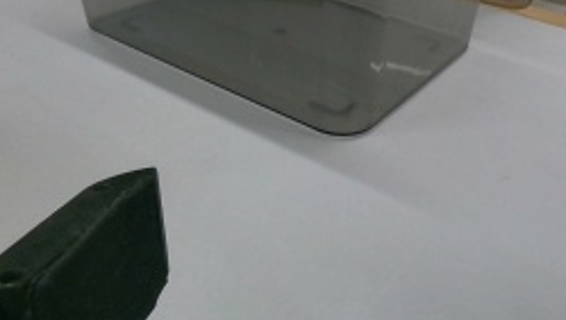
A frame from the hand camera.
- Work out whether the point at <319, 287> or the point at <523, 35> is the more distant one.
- The point at <523, 35>.
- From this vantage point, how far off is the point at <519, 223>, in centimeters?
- Approximately 19.9 centimetres.
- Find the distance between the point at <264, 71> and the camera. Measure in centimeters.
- Approximately 25.7 centimetres.
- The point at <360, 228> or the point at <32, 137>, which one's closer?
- The point at <360, 228>.
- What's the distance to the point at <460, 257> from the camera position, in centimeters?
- Approximately 18.6 centimetres.
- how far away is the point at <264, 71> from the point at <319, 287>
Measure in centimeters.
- Approximately 12.3 centimetres.
